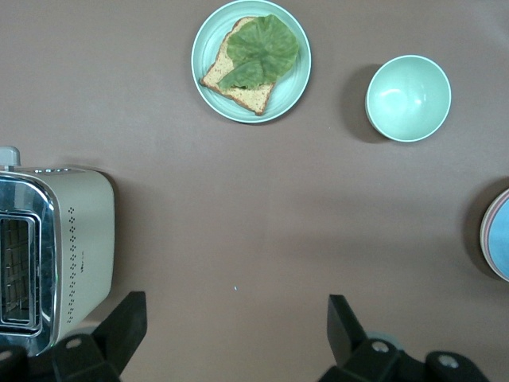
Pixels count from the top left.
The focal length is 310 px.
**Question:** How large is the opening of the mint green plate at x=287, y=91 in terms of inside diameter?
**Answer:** 0.19 meters

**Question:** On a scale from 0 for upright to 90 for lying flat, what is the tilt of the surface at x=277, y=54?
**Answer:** 88 deg

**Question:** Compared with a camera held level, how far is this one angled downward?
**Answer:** 84 deg

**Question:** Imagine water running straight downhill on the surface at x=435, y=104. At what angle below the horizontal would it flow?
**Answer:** 55 deg

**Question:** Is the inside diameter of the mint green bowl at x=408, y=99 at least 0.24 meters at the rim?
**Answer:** No

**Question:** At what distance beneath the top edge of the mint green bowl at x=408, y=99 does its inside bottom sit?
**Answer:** 0.04 meters

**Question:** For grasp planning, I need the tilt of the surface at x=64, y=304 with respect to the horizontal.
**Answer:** 85 deg

